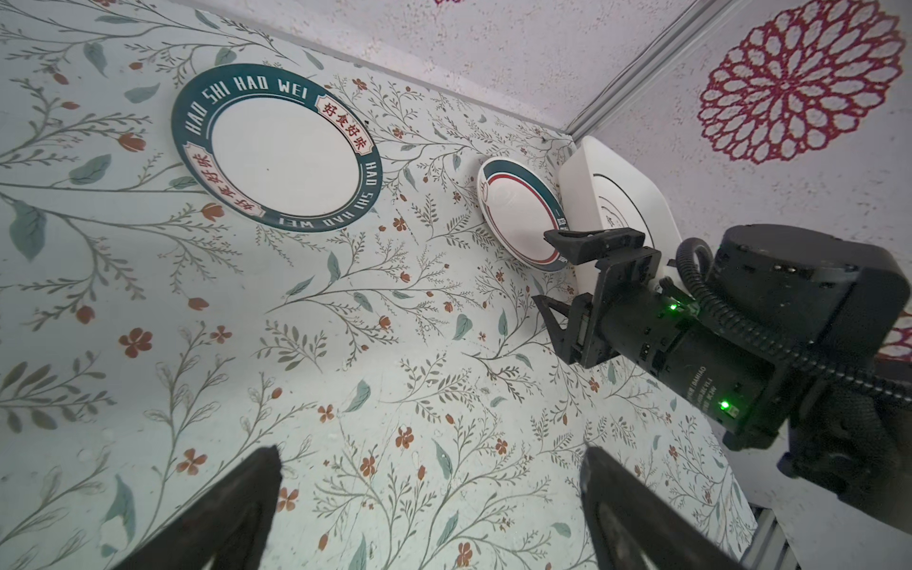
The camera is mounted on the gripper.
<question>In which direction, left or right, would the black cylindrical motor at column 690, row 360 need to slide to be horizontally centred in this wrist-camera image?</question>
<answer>left</answer>
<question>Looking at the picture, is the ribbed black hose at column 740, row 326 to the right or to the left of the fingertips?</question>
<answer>right</answer>
